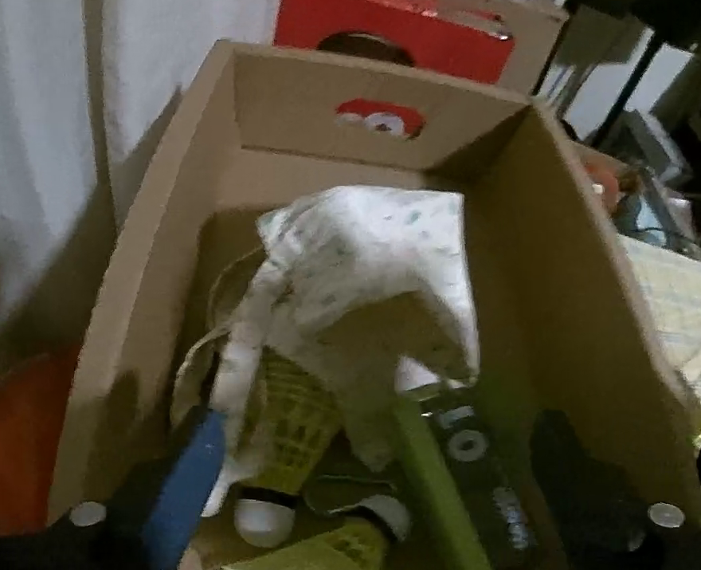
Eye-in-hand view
**Question:** Give the depth of the spot at pixel column 134, row 401 relative to the camera. Report lengths in inches. Return JSON.
**Answer:** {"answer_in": 6}

**Question:** Please tell me the depth of the open cardboard box at column 580, row 250 as seen from the camera. Report lengths in inches. Return JSON.
**Answer:** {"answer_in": 10}

**Question:** In terms of distance to the camera, which is greater: the spot at pixel column 641, row 36 or the spot at pixel column 612, row 484? Return JSON.
**Answer:** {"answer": "spot at pixel column 641, row 36"}

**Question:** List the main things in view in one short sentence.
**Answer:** A cardboard box holds a white patterned cloth item, yellow shuttlecocks and a green and black box-like object, with a red box behind it and a pale curtain to the left.

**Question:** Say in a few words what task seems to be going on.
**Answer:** Picking up or placing items in a box

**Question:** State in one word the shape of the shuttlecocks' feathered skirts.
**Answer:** Conical

